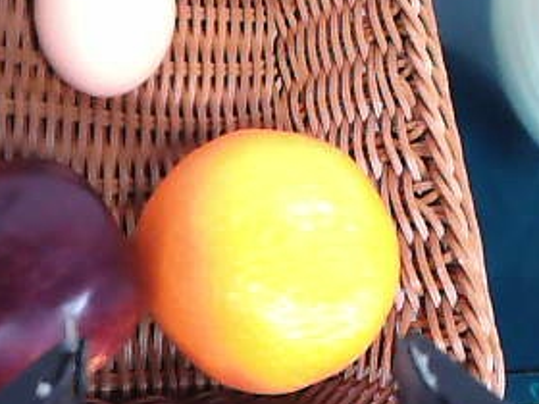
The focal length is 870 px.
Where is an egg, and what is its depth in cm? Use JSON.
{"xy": [102, 4], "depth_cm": 26.6}
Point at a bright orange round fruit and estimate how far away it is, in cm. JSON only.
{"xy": [266, 239], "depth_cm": 23.5}
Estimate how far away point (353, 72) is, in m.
0.307
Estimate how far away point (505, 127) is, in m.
0.383
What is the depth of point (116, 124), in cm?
29.6
